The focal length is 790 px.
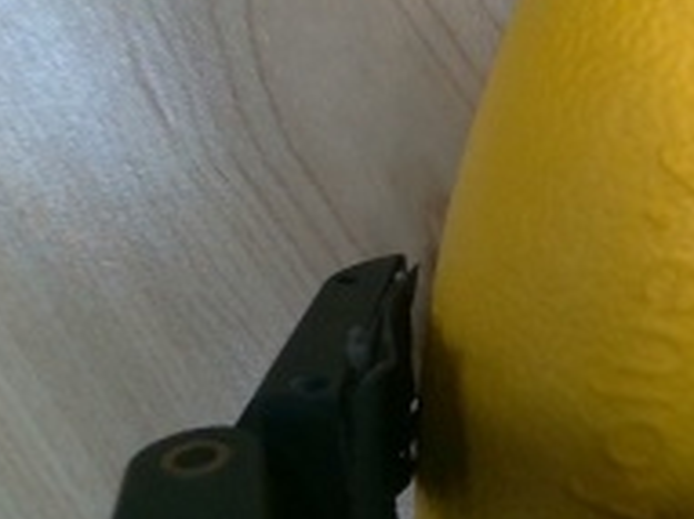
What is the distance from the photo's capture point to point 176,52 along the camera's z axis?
0.368ft

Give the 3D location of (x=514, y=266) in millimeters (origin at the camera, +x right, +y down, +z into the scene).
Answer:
(14, 1, 64)

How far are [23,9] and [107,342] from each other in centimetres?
4.7

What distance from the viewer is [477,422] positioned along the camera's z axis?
69 mm

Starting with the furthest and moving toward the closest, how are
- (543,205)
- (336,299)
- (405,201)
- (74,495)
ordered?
(74,495)
(405,201)
(336,299)
(543,205)

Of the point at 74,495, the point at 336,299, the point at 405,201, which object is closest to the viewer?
the point at 336,299

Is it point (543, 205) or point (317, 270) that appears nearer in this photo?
point (543, 205)

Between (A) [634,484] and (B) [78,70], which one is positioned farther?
(B) [78,70]

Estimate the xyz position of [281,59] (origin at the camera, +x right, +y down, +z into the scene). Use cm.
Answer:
(-0.8, -2.6, 10.9)

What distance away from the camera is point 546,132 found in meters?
0.06

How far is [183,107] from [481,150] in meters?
0.06

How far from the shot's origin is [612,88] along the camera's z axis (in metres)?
0.06

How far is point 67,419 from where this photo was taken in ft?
0.42

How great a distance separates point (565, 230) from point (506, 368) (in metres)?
0.01

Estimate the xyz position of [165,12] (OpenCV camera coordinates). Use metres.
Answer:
(-0.023, -0.032, 0.111)

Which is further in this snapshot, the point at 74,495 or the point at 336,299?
the point at 74,495

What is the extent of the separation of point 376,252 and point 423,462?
1.53 inches

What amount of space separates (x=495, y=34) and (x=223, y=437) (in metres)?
0.06

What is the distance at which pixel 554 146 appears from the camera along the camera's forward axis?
0.200 feet

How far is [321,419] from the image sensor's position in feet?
0.22

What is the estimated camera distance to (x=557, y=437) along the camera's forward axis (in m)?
0.06

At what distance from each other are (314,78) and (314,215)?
0.02 m

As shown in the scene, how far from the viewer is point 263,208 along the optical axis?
4.48 inches
